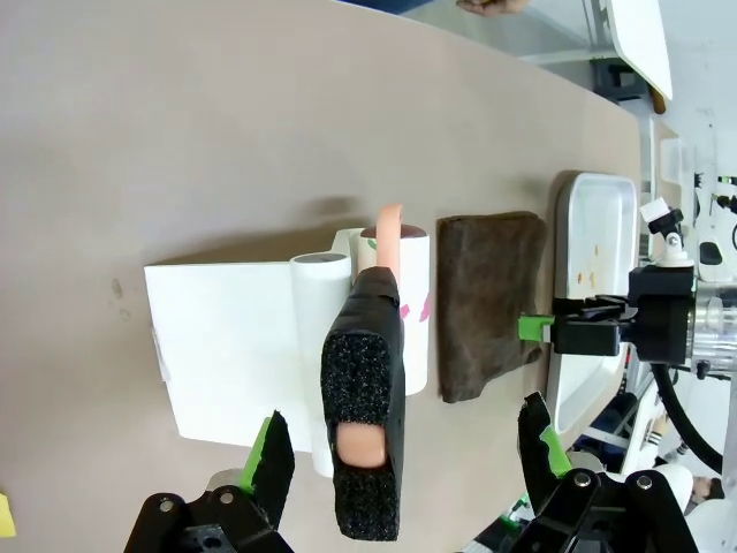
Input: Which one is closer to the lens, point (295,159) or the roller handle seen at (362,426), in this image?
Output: I'd say the roller handle seen at (362,426).
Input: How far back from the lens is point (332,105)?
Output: I'd estimate 25.2 centimeters.
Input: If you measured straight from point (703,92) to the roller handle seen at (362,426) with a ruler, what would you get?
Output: Around 369.1 centimeters.
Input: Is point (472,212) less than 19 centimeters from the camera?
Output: nope
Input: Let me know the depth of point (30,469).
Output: 16.0 centimeters.
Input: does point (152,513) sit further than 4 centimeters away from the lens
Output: yep
